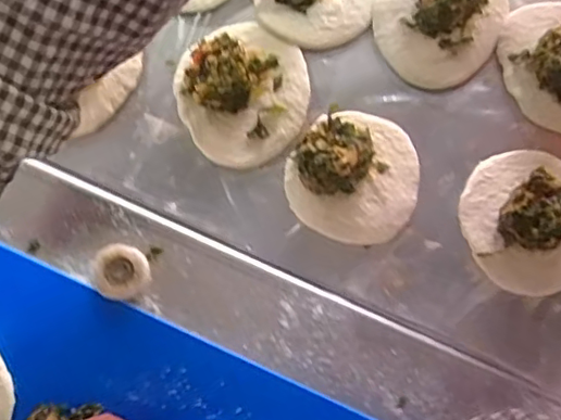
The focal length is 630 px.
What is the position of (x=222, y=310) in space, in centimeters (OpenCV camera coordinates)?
(-3.3, 5.8, 36.8)

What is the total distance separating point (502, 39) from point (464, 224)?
5.11 inches

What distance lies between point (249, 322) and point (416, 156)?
150 mm

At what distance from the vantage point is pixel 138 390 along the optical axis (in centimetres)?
35.6

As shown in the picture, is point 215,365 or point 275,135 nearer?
point 215,365

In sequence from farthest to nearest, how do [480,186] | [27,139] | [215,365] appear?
[480,186] → [215,365] → [27,139]

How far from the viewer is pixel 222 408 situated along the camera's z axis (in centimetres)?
35.1

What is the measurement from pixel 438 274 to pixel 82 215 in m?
0.221

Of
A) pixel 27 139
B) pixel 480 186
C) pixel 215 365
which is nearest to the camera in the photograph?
pixel 27 139

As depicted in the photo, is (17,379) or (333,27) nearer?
(17,379)

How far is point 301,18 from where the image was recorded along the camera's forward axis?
42.9 centimetres

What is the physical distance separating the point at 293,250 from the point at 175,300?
0.083m

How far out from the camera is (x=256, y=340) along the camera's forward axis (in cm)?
36.3

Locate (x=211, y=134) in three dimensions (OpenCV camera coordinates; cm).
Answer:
(-4.5, -5.0, 42.0)

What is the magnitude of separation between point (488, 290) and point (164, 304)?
0.198 meters

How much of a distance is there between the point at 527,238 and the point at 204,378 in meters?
0.205

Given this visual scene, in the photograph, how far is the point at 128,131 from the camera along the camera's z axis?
1.411 feet

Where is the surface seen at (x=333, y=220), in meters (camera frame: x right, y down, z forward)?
(0.034, 0.007, 0.404)

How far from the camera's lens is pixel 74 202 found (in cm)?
38.6

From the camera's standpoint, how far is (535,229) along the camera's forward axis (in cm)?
36.8

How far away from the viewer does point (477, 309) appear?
1.266 ft

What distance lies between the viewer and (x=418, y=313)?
1.276 feet
